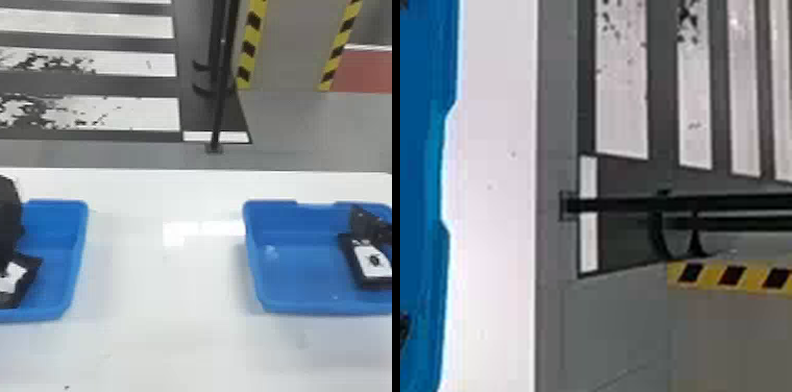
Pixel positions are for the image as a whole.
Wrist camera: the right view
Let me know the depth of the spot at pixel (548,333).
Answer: 175.0 centimeters
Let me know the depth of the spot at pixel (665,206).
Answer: 163.1 centimeters
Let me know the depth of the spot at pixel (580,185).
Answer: 192.5 centimeters
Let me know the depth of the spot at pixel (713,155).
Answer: 299.1 centimeters
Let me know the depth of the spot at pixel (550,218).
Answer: 177.6 centimeters
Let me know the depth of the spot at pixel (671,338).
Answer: 245.5 centimeters
